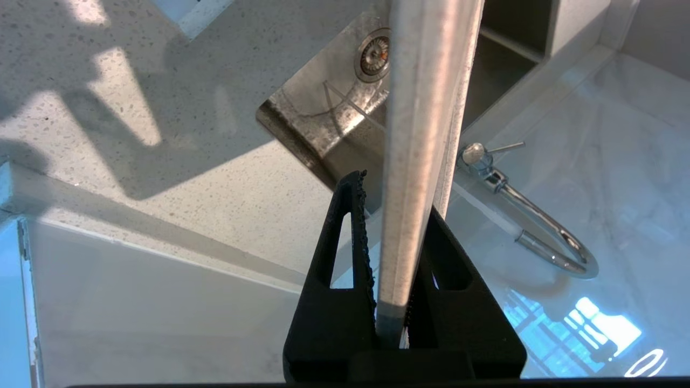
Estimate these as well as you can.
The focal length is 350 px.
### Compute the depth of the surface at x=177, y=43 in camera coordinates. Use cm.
28.6 centimeters

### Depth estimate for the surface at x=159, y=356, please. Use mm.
284 millimeters

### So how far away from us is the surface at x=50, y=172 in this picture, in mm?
295 millimeters

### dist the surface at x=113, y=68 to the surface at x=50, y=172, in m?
0.110 meters

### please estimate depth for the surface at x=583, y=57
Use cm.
73.5 centimeters

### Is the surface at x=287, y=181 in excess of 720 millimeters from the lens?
no

